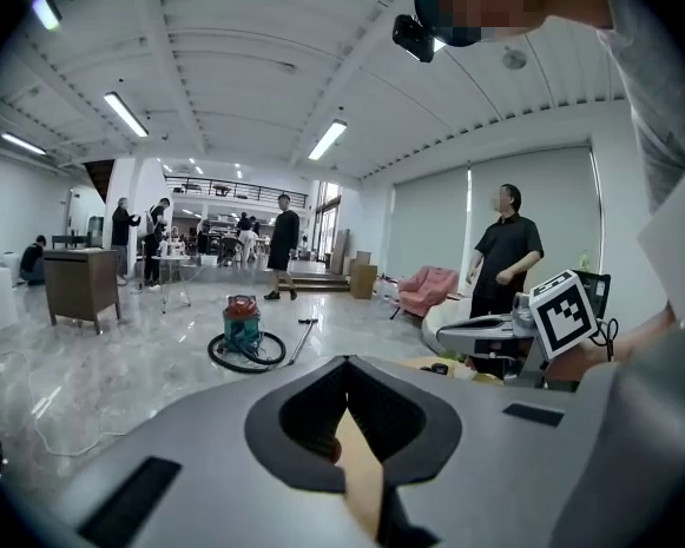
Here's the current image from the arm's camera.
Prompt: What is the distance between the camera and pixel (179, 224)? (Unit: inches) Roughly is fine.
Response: About 228 inches.

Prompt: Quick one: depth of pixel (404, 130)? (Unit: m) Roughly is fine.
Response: It's about 2.17 meters away.

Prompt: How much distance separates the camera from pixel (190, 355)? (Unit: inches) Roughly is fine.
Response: The camera is 44 inches from pixel (190, 355).

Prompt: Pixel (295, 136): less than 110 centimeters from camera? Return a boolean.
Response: False

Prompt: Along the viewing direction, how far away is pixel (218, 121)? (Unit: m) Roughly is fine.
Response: Roughly 2.00 meters from the viewpoint.

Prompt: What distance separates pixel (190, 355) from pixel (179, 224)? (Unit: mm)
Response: ~7788 millimeters

